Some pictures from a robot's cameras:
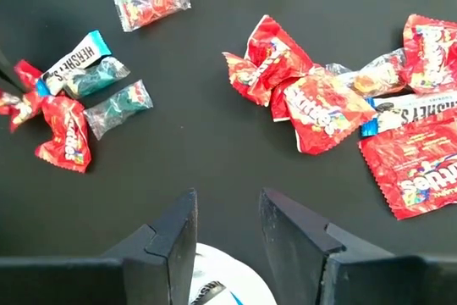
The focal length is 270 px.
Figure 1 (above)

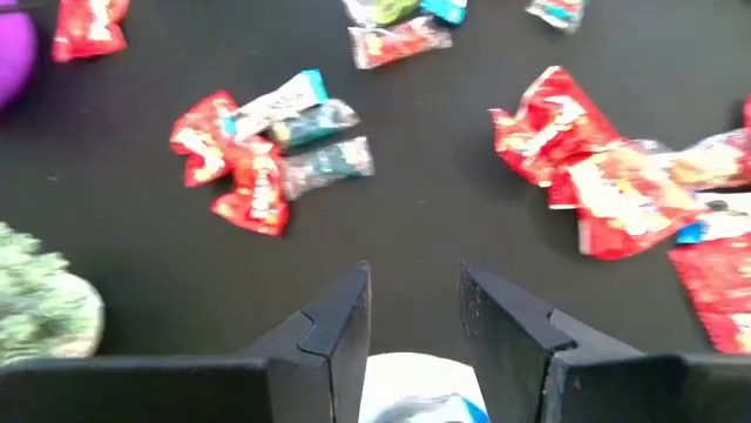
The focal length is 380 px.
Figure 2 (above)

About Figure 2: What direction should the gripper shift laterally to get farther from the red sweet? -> left
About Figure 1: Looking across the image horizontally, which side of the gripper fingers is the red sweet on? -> right
